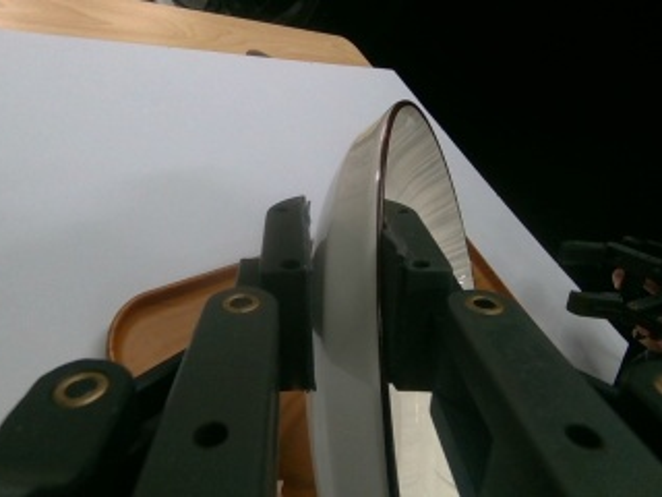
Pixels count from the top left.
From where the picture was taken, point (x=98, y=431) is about 0.05 m away.
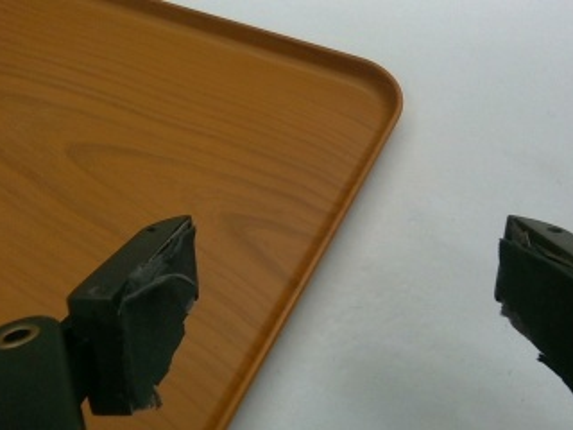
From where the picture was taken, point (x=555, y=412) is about 0.13 m away.
